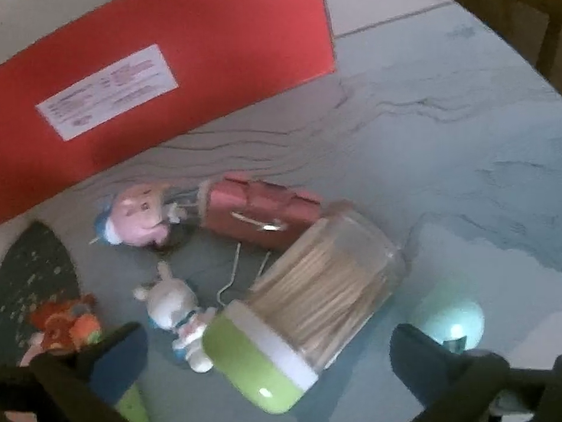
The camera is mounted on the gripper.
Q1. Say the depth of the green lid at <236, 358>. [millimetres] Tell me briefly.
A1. Approximately 151 mm.

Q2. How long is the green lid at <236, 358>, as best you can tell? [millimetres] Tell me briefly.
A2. Best guess, 44 mm.

